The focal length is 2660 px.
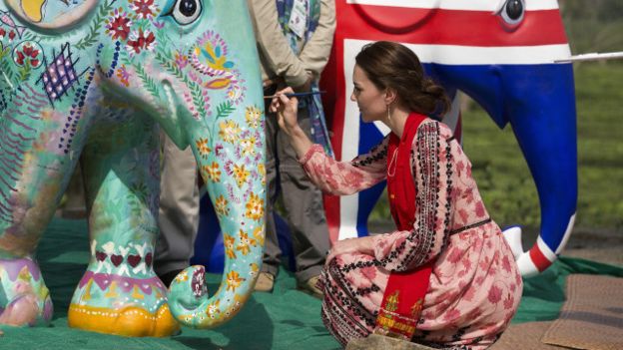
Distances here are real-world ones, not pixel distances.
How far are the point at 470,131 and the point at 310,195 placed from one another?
49.4ft

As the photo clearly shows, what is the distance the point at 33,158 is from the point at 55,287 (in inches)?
76.1

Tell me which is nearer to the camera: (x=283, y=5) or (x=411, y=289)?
(x=411, y=289)

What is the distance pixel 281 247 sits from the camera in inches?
425

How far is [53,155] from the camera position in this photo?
23.1 ft

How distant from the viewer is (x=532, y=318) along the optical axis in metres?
9.23

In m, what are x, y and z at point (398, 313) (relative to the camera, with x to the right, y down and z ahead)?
(0.22, 0.36, 6.82)

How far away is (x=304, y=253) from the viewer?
966cm

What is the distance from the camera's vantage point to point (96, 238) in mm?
7512

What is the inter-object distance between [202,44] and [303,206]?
2889mm

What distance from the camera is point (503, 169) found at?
1972 centimetres

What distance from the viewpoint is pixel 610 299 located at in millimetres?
10117

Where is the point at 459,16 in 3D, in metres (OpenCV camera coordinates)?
(0.52, -0.55, 9.27)

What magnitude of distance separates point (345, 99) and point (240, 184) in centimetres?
284

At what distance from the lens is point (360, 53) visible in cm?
711

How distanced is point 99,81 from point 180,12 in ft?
1.03

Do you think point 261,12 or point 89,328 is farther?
point 261,12

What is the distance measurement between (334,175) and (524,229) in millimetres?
6063

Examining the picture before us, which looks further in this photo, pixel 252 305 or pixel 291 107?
pixel 252 305

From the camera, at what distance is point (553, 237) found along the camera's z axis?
9.12 m

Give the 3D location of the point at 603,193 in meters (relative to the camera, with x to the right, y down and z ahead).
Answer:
(1.96, 0.13, 17.86)
